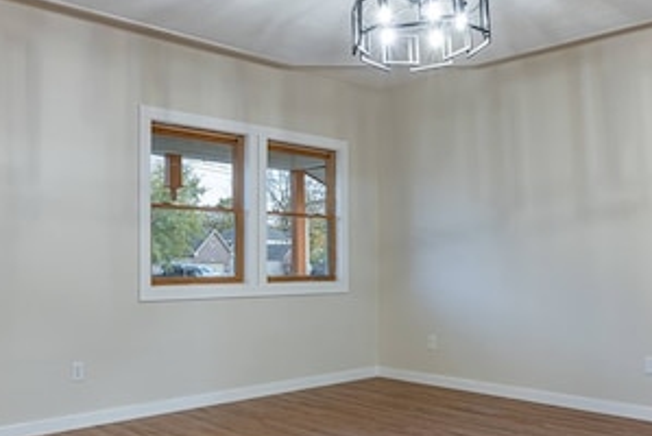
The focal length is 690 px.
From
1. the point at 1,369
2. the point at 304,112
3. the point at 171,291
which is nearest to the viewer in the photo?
the point at 1,369

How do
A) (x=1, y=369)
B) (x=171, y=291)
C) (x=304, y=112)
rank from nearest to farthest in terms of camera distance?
(x=1, y=369)
(x=171, y=291)
(x=304, y=112)

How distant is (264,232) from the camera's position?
5.81 meters

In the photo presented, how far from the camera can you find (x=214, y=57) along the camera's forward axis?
18.2ft

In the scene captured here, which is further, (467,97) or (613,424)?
(467,97)

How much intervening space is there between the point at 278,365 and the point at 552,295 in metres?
2.34

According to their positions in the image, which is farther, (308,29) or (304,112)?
(304,112)

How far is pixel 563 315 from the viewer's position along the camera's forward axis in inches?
205

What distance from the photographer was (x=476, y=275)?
5.82 meters

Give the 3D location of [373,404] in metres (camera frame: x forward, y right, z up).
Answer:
(5.31, 0.38, -1.48)

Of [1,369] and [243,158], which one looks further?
[243,158]

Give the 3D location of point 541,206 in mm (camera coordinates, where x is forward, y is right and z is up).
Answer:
(5416, 1712, 85)

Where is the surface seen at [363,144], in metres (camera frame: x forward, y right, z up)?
(6.62, 0.36, 0.68)

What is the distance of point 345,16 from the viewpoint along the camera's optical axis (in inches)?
176

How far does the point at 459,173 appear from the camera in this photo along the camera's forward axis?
6.02 metres

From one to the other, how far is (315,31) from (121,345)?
258 centimetres

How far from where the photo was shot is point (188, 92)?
5365mm

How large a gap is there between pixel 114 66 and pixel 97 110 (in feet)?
1.16

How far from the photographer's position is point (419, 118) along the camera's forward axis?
639cm

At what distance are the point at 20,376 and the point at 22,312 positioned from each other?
41cm

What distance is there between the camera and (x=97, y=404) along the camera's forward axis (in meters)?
4.71

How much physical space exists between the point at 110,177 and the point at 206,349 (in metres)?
1.50

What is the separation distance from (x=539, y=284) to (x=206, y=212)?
2.72 metres
